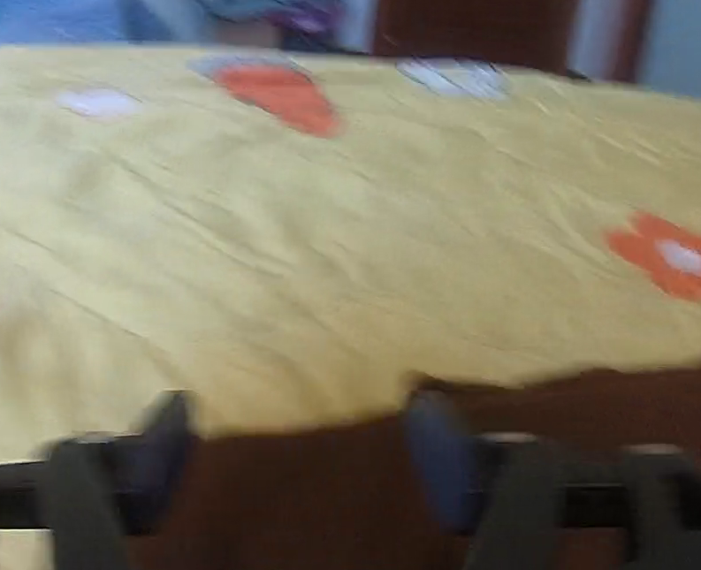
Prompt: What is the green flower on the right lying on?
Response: The flower on the right is orange, not green, and it is part of the pattern on the yellow fabric.

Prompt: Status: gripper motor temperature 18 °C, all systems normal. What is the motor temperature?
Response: 18 °C

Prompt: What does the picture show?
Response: A gripper is held in front of a wrinkled yellow cloth with orange and white patterns, with a dark brown area at its near edge.

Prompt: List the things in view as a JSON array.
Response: ["yellow fabric with a flower pattern", "dark brown surface", "two gripper fingers", "blurry background items"]

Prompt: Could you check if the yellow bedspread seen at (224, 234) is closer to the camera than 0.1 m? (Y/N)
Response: N.

